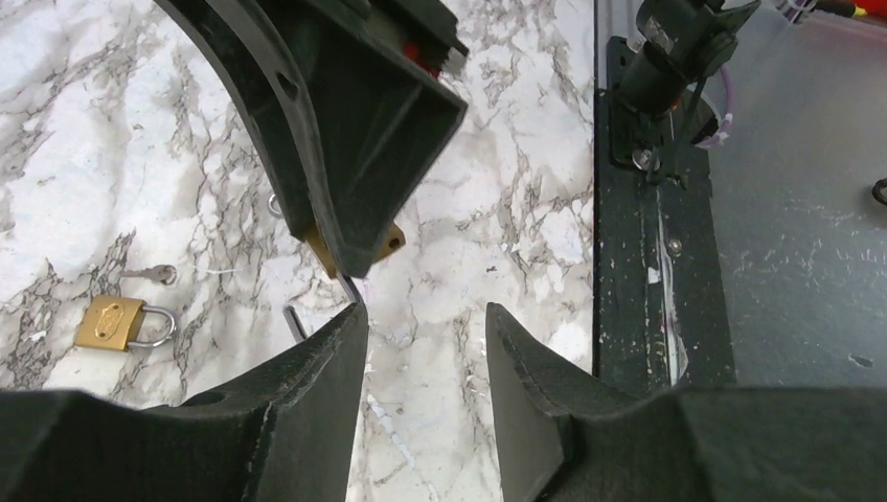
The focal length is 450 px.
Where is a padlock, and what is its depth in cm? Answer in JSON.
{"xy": [109, 328], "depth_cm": 30.3}
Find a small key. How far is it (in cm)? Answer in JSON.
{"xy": [161, 274], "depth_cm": 33.5}
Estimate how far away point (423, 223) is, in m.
0.40
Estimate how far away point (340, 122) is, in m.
0.15
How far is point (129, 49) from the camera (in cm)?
42.2
